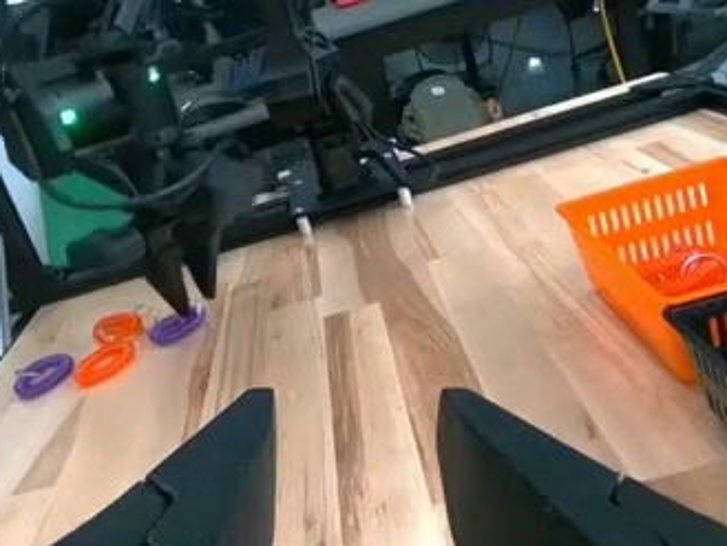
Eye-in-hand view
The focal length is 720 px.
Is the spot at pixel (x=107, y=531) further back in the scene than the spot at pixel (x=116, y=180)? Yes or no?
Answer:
No
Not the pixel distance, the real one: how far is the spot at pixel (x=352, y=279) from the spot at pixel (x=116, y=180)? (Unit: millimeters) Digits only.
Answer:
201
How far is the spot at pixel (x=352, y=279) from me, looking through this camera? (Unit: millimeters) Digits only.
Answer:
590
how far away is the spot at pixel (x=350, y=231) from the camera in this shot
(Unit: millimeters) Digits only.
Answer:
696
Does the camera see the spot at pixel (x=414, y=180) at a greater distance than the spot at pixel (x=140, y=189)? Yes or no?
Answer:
Yes
